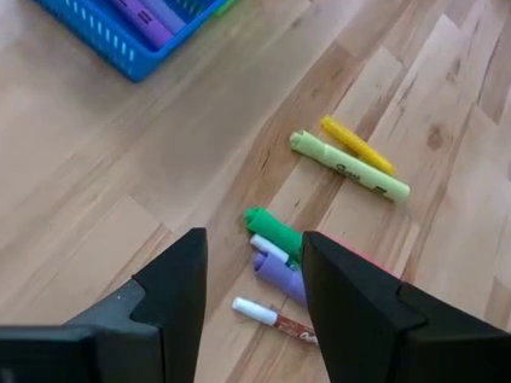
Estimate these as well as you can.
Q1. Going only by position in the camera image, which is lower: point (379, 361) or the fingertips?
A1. point (379, 361)

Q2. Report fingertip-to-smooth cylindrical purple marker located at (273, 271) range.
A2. 182 mm

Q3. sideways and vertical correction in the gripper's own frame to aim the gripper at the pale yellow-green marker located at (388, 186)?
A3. right: 134 mm; down: 68 mm

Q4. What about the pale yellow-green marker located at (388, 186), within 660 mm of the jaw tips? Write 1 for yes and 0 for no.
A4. 1

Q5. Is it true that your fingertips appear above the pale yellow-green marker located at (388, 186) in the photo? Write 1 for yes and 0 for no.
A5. 0

